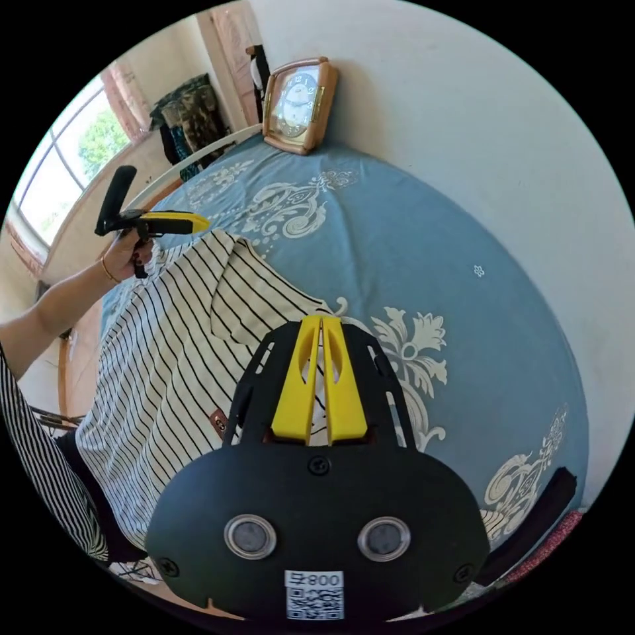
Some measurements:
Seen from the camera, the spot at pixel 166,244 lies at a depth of 17.4 inches.
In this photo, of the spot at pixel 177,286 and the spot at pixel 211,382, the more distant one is the spot at pixel 177,286.
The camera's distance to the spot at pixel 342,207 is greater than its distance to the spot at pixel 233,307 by 2.3 inches.
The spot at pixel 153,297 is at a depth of 13.9 inches.
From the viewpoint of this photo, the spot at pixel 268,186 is 18.1 inches away.
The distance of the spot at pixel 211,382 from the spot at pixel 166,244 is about 19.3 inches.
